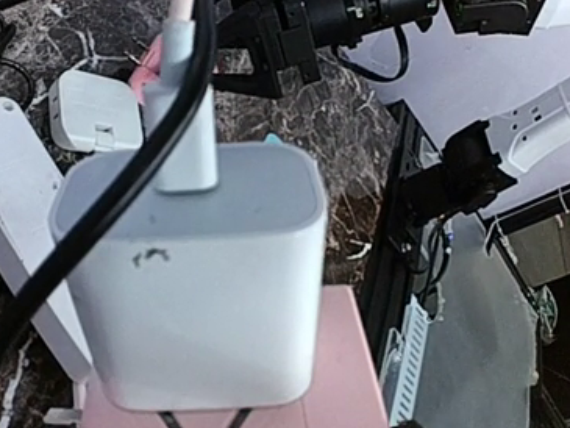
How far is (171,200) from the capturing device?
0.078 m

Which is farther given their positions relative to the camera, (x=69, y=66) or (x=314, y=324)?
(x=69, y=66)

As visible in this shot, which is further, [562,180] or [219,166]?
[562,180]

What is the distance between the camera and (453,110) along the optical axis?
82.6cm

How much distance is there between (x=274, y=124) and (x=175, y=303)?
454 mm

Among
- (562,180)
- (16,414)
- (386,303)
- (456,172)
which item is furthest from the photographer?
(562,180)

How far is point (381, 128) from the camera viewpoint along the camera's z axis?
0.722 m

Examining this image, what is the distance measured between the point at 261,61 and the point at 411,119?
540 millimetres

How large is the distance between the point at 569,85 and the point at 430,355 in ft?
1.117

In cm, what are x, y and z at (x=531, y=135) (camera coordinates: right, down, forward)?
(27.6, -8.3, 55.1)

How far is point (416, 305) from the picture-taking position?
615 mm

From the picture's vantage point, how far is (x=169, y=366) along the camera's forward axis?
0.282 feet

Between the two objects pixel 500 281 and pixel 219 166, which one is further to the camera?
pixel 500 281

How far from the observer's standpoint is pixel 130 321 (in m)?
0.080

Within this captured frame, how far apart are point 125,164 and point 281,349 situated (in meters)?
0.039

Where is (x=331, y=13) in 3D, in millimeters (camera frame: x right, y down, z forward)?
(34, -138, 352)

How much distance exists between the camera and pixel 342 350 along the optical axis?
4.23 inches

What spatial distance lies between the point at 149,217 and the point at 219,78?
0.301 m

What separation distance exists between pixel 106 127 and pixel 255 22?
4.70 inches

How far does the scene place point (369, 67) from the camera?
2.660ft

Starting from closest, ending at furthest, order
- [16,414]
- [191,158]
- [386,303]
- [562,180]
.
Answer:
[191,158] < [16,414] < [386,303] < [562,180]

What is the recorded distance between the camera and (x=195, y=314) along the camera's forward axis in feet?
0.264

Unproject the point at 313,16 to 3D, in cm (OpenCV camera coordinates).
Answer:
(2.1, -13.4, 34.9)
